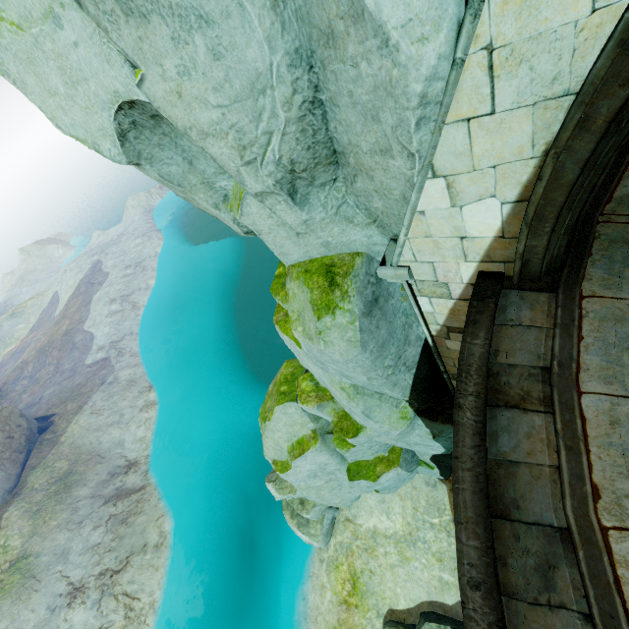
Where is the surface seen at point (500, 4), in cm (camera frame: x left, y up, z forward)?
(-105, 174, 177)

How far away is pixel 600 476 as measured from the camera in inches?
93.0

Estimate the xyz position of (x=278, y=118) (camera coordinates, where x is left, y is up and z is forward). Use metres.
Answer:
(0.35, 1.91, 3.06)

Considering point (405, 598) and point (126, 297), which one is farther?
point (126, 297)

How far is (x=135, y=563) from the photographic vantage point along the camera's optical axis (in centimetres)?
2012

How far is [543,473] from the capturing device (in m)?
2.52

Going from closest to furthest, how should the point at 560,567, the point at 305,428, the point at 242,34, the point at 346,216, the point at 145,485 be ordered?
1. the point at 560,567
2. the point at 242,34
3. the point at 346,216
4. the point at 305,428
5. the point at 145,485

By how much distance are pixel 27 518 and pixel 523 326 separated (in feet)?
103

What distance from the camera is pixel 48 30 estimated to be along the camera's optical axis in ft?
10.2

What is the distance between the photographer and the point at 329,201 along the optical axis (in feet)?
14.2

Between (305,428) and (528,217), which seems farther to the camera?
(305,428)

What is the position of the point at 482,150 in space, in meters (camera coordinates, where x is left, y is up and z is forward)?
(-1.33, 1.30, 2.49)

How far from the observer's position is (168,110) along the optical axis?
316 centimetres

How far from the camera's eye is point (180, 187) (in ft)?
15.5

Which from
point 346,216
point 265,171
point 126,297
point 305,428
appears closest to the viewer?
point 265,171

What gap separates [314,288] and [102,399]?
33.0m

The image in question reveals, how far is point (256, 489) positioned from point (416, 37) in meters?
26.8

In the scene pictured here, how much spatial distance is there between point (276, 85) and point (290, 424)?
10.7 m

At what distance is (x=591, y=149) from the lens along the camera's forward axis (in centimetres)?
214

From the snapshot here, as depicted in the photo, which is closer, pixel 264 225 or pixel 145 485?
pixel 264 225

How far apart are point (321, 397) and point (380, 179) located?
670cm

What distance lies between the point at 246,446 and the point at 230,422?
233 cm

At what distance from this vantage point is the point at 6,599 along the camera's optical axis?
1838 cm
